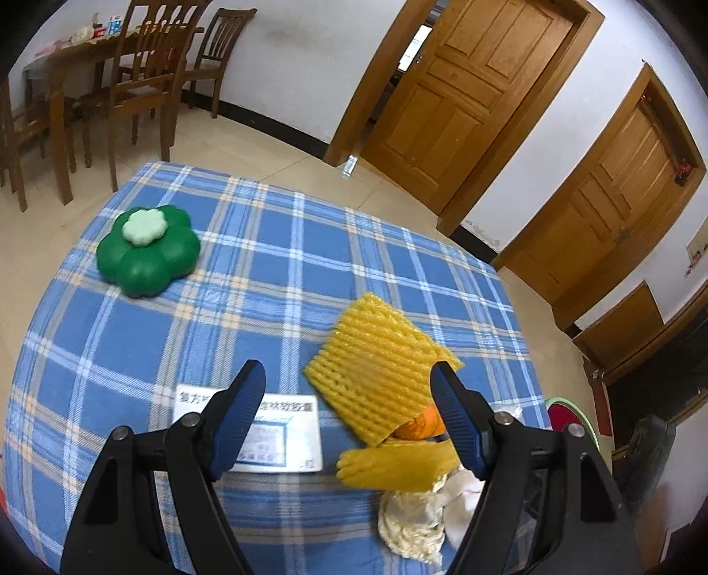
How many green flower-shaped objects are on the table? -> There is one green flower-shaped object.
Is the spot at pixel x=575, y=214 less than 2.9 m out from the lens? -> Yes
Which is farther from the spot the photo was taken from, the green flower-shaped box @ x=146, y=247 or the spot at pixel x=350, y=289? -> The spot at pixel x=350, y=289
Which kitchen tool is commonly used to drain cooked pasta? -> A colander
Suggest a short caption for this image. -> Gripper above a plaid-covered table
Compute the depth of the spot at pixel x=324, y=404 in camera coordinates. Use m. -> 0.179 m
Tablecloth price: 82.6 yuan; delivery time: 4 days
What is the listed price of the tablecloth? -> The tablecloth is priced at 82.6 yuan.
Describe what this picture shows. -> A black two-fingered gripper hovers over a table with a blue plaid cloth, which holds a green flower-shaped item, a white box with Chinese writing, a bumpy yellow cloth-like item and some crumpled white material, with wooden doors and chairs in the background.
